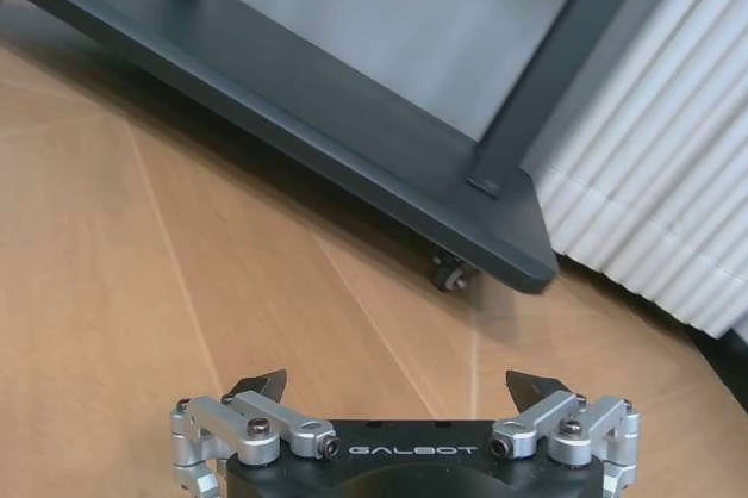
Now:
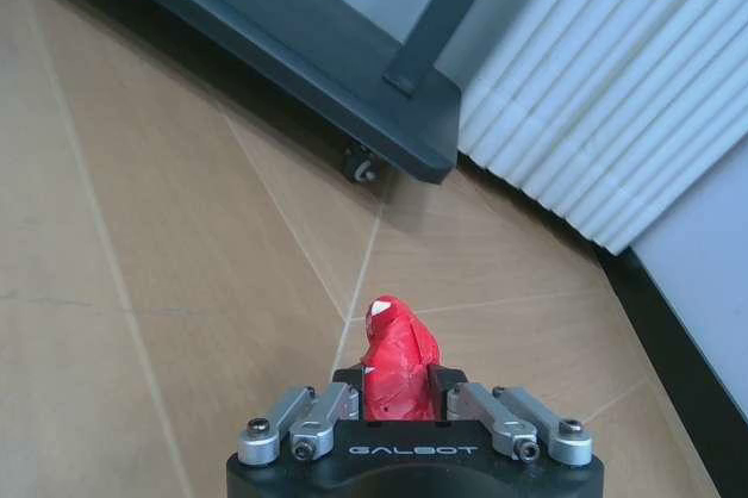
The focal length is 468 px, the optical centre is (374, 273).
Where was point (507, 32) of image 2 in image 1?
[581, 120]
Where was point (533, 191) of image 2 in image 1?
[616, 275]
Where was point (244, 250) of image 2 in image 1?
[354, 394]
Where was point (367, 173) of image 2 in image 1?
[458, 281]
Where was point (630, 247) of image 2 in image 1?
[733, 329]
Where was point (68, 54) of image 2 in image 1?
[167, 189]
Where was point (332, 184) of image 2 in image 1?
[423, 295]
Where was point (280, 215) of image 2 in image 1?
[380, 342]
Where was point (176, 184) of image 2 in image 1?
[278, 321]
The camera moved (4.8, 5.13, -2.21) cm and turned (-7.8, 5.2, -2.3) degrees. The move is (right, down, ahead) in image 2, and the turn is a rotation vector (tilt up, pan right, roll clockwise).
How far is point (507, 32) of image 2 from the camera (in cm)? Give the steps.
In image 1: (581, 120)
Lens distortion: small
With the camera's turn undone = (581, 120) rotated by (7.8, -5.2, 2.3) degrees = (549, 61)
Shift in x = 549 - 507 = 42 px
Pixels from centre = 549 - 374 = 175 px
Depth = (focal length · move right - pixels from centre · move ahead) / shift = (468 · 4.8 - 175 · (-2.21)) / 42 = (2246.4 - (-386.75)) / 42 = 2633.15 / 42 = 62.7 cm
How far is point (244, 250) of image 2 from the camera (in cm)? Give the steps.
In image 1: (354, 394)
Lens distortion: small
With the camera's turn undone = (354, 394) rotated by (7.8, -5.2, 2.3) degrees = (309, 327)
Shift in y = 327 - 250 = 77 px
Pixels from centre = 327 - 273 = 54 px
Depth = (focal length · move down - pixels from centre · move ahead) / shift = (468 · 5.13 - 54 · (-2.21)) / 77 = (2400.84 - (-119.34)) / 77 = 2520.18 / 77 = 32.7 cm
